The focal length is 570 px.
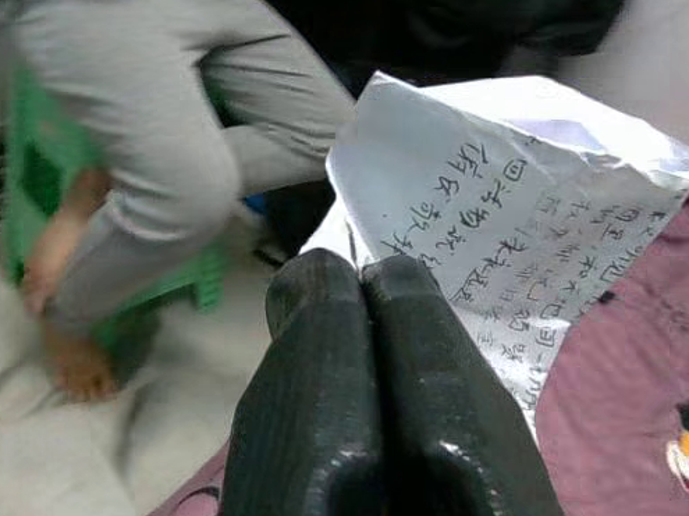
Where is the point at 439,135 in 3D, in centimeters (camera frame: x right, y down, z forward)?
(1.8, -2.3, 10.9)

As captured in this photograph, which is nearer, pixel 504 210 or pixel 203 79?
pixel 504 210

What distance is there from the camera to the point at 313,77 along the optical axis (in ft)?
2.725

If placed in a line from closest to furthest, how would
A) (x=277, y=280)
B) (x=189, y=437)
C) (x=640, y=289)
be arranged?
1. (x=277, y=280)
2. (x=640, y=289)
3. (x=189, y=437)

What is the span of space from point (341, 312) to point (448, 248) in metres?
0.054

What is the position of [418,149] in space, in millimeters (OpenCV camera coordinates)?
(14, -21, 110)

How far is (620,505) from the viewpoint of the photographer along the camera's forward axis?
0.484 metres

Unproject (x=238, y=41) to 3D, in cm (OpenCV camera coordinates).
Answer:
(-15.6, -31.9, 81.9)

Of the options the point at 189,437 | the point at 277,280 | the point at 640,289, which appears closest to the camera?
the point at 277,280

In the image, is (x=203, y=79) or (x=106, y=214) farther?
(x=203, y=79)

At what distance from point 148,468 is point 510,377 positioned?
33.78 inches

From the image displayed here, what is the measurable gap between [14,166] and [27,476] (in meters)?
0.502

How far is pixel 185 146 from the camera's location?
0.648m

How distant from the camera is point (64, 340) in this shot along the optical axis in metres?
0.854

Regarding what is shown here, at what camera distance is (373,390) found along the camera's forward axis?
0.064 metres

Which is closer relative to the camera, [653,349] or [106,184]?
[653,349]

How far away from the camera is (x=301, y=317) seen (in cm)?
7.2

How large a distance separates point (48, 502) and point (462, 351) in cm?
92.6

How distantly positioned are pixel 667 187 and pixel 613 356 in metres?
0.604

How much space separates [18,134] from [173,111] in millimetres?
417

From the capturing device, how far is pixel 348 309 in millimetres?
74

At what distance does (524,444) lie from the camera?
63mm

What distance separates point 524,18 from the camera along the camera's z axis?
0.881 meters
